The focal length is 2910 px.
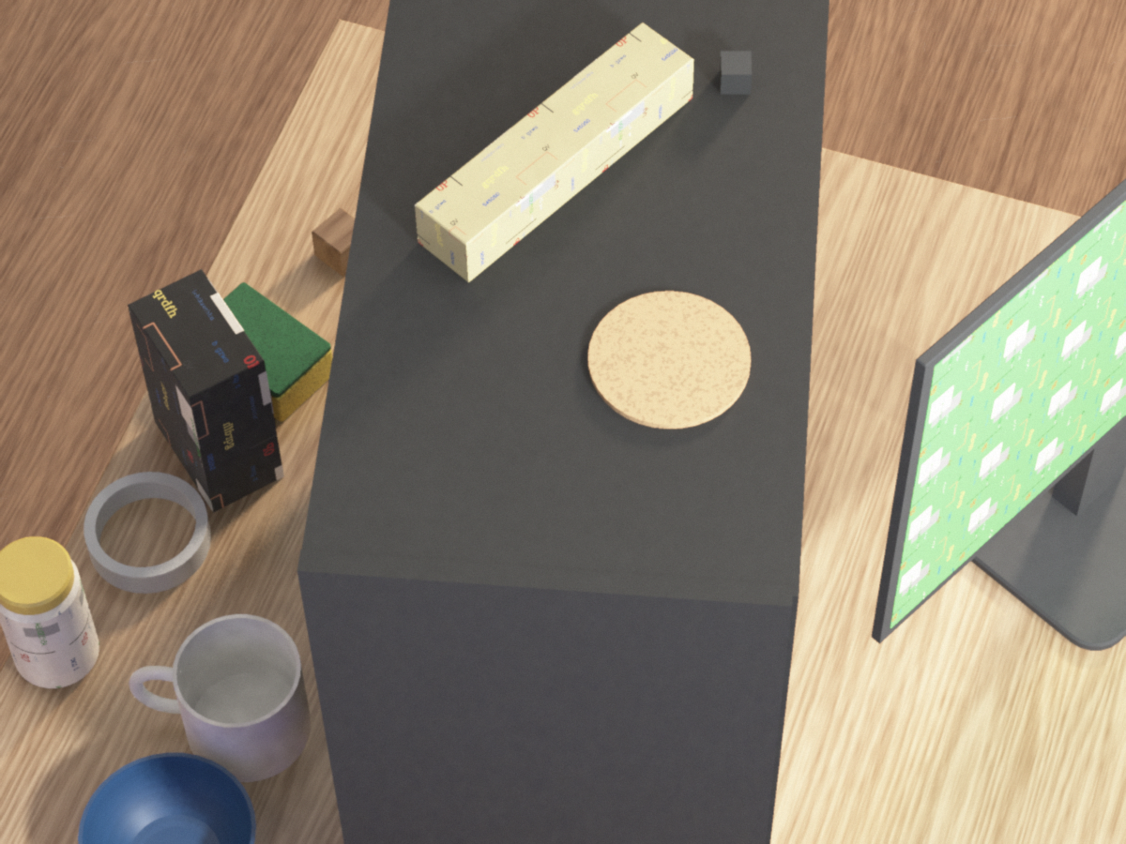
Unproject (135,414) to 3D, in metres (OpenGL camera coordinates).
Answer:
(-0.334, 0.006, -2.274)

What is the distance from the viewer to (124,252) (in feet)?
11.267

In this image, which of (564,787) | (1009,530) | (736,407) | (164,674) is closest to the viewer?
(736,407)

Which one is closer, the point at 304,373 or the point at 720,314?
the point at 720,314

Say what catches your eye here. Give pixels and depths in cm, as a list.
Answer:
- block (334, 240): 232.4 cm
- jar (45, 613): 205.4 cm

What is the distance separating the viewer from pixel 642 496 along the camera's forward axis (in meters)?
1.618

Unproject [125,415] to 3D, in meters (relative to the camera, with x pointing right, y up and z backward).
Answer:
(-0.498, 0.007, -3.307)

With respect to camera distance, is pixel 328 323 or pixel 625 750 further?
pixel 328 323

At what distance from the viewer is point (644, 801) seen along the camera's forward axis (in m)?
1.795

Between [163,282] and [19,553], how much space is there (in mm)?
1374

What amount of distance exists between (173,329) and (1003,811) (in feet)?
2.278

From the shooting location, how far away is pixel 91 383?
333.3 cm

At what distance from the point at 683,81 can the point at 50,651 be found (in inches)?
26.32

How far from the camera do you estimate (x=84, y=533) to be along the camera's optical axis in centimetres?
218.7

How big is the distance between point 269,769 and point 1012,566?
0.573m

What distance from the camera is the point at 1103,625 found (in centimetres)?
215.0

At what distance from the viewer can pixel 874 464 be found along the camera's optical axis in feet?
7.354

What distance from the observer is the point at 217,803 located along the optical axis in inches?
81.49
